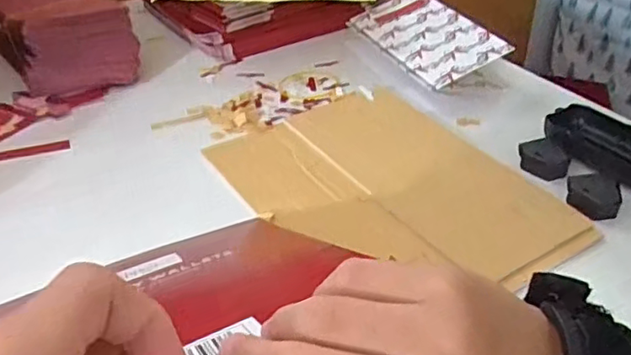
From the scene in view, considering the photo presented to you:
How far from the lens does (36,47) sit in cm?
56.5

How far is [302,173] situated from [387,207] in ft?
0.253

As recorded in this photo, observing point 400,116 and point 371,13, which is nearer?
point 400,116

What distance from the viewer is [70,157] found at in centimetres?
50.3

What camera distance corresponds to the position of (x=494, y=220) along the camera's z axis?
415mm

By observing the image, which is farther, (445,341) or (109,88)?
(109,88)

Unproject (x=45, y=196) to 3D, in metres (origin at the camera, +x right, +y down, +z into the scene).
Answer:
(-0.202, 0.015, 0.460)

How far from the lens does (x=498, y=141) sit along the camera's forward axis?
50.5 centimetres

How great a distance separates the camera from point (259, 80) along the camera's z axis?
0.607 m

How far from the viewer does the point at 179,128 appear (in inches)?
21.10

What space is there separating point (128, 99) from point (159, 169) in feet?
0.404

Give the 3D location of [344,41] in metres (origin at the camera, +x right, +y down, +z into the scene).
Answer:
(0.034, -0.156, 0.685)

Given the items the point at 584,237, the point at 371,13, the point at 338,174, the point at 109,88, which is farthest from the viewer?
the point at 371,13

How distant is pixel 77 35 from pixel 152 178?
0.624 ft

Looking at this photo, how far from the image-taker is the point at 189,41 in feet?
2.202

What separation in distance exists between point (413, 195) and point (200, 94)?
0.252 metres

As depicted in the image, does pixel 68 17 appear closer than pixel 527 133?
No

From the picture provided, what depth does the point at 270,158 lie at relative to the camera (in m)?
0.490

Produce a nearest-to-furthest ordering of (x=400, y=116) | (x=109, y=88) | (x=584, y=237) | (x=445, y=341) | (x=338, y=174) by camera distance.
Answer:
(x=445, y=341) → (x=584, y=237) → (x=338, y=174) → (x=400, y=116) → (x=109, y=88)

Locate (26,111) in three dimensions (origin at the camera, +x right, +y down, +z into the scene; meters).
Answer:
(-0.261, -0.059, 0.557)

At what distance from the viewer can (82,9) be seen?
1.902ft

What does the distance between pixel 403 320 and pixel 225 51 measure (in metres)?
0.512

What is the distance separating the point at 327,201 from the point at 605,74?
1.100 meters
